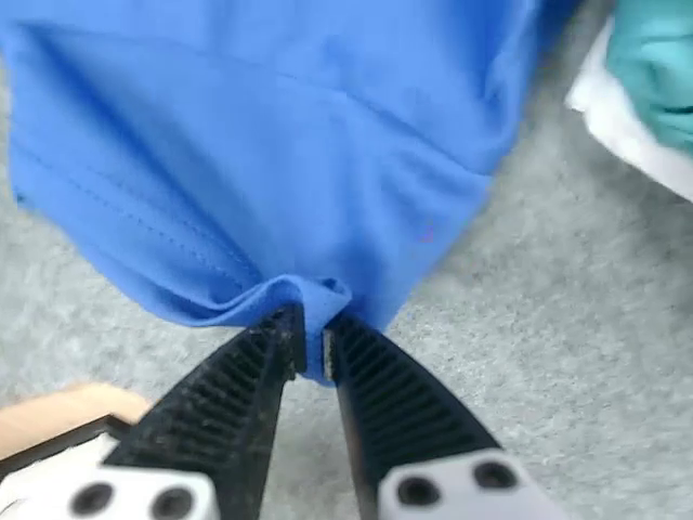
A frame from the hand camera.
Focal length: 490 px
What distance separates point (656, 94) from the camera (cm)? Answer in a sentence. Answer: From where the picture was taken, point (656, 94) is about 11.9 cm away.
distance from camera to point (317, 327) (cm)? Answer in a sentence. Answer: Point (317, 327) lies at roughly 13.1 cm from the camera.
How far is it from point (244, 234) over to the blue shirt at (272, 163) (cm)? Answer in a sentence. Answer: The vector from point (244, 234) to the blue shirt at (272, 163) has a length of 2.5 cm.
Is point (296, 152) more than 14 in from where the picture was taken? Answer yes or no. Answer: No.
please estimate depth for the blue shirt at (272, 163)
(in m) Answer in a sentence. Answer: The camera is separated from the blue shirt at (272, 163) by 0.156 m.
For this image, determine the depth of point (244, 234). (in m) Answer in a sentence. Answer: From the viewpoint of this photo, point (244, 234) is 0.162 m away.
